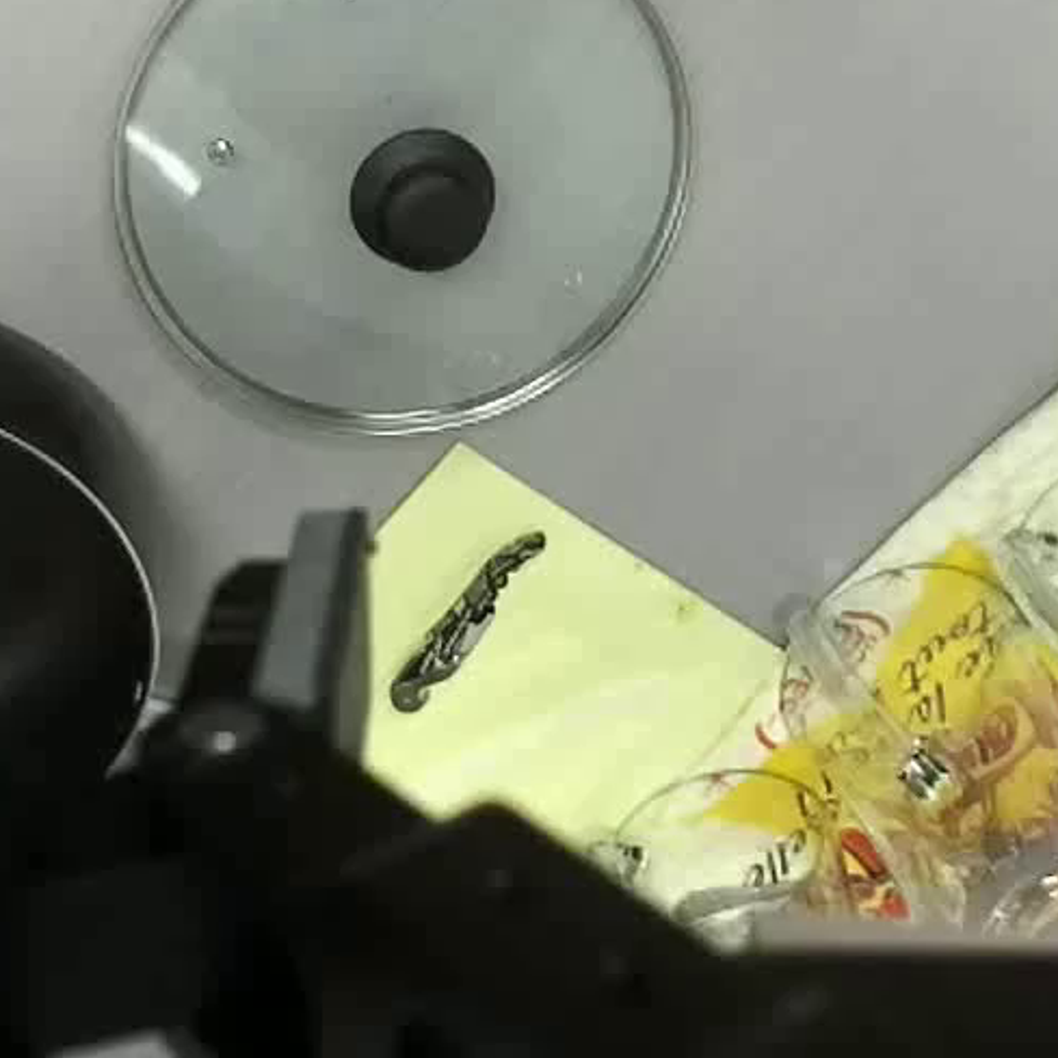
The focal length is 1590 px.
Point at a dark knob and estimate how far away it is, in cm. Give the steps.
Location: (422, 187)
Edge pixels: (396, 263), (448, 132)
Span in pixels = sqrt((448 - 396)^2 + (263 - 132)^2) = 141 px
True span ≈ 5.6 cm
Depth = focal length * true span / span in pixels = 1590 * 5.6 / 141 = 63.1 cm
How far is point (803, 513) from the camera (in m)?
0.813
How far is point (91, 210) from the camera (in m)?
0.655
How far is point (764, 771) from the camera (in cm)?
85.4
